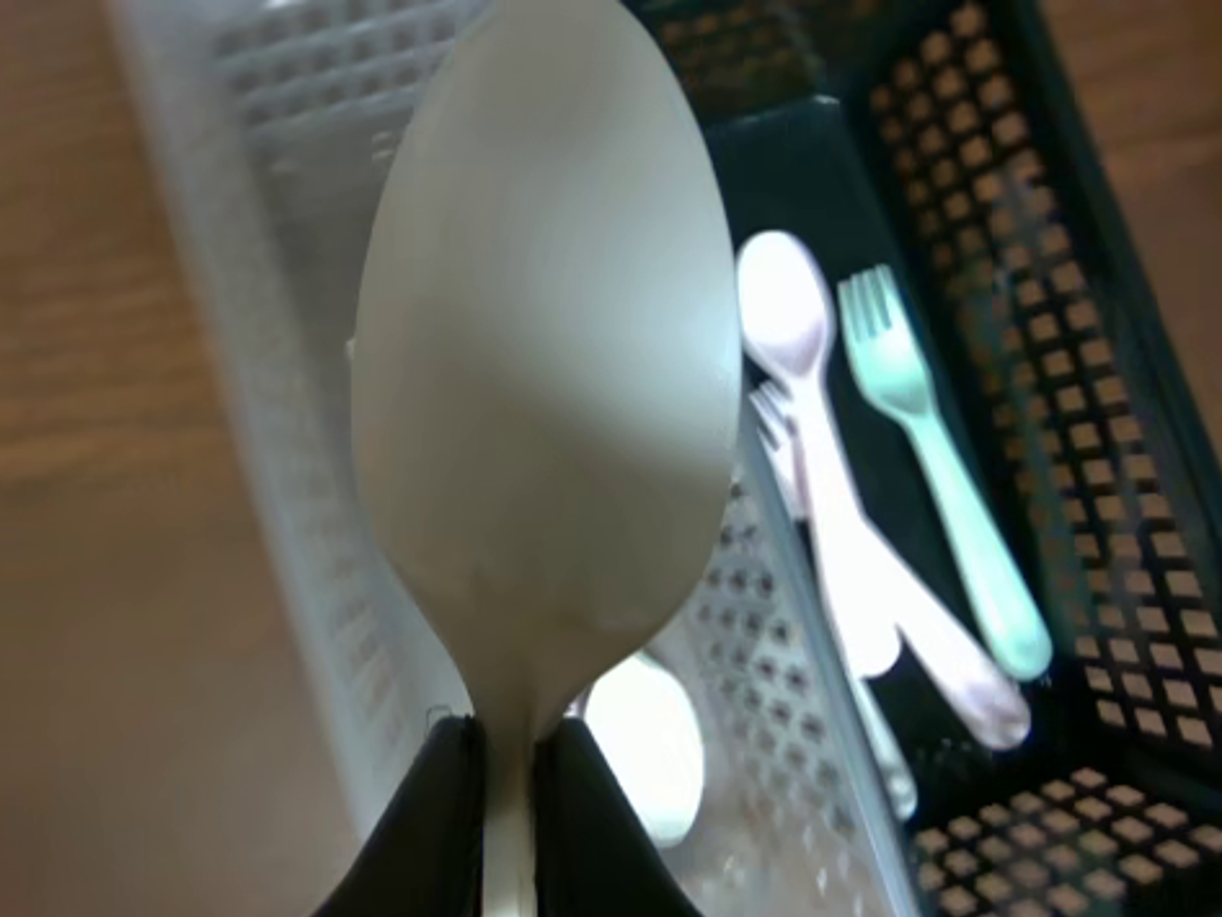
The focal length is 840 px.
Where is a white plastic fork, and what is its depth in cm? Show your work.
Location: (884, 350)
Edge pixels: (853, 278), (1027, 679)
Apparent size = √((1027 - 853)² + (679 - 278)²) = 437 px
Physical size ≈ 15.7 cm
Distance = focal length · physical size / apparent size = 840 · 15.7 / 437 = 30.2 cm
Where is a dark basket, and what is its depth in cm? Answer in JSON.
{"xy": [1135, 825], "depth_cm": 26.2}
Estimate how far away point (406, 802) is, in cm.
7.1
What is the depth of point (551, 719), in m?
0.089
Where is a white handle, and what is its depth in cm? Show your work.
Location: (1003, 605)
Edge pixels: (912, 427), (1037, 676)
Apparent size = √((1037 - 912)² + (676 - 427)²) = 279 px
Physical size ≈ 10.0 cm
Distance = focal length · physical size / apparent size = 840 · 10.0 / 279 = 30.1 cm
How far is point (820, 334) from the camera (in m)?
0.299
